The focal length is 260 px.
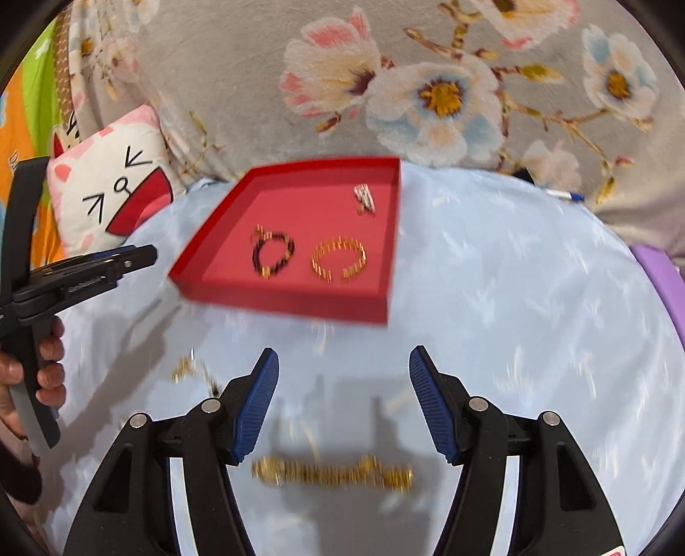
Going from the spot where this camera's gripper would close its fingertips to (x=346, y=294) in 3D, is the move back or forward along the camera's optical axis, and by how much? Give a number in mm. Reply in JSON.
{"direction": "forward", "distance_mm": 75}

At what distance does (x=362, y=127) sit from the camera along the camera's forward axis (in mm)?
392

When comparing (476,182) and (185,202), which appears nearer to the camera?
(476,182)

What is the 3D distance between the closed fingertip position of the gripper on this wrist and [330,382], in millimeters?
83

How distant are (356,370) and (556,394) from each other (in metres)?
0.179

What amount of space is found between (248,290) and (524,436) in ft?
0.743

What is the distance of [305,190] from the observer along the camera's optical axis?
1.311ft

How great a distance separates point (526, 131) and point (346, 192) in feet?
1.030

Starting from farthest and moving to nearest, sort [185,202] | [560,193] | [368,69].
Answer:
[185,202] > [560,193] > [368,69]

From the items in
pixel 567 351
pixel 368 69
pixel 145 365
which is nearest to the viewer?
pixel 567 351

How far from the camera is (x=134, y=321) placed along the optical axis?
10.65 inches

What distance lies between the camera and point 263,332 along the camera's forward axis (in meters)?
0.243

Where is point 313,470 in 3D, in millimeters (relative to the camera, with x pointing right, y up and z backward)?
(-21, -127, -151)

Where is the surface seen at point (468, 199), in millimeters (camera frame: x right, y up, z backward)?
(172, 122, -325)

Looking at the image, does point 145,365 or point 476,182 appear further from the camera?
point 476,182

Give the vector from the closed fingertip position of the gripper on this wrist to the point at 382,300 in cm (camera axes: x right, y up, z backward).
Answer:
(2.8, 2.7, -7.1)

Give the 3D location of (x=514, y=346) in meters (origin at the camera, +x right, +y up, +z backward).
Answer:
(0.151, -0.053, -0.196)

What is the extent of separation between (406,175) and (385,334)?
0.269 metres

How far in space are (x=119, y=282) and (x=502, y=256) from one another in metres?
0.576

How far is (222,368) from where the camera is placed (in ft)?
0.715

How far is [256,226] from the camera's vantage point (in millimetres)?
359

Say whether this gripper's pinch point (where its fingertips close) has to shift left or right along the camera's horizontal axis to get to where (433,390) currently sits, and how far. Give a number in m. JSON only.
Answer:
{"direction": "right", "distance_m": 0.031}

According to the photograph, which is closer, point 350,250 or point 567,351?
point 567,351

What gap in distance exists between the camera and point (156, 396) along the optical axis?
19.6cm

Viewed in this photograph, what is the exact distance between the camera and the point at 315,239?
32.2 cm

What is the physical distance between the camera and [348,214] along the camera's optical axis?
1.127ft

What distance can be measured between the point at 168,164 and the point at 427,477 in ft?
2.422
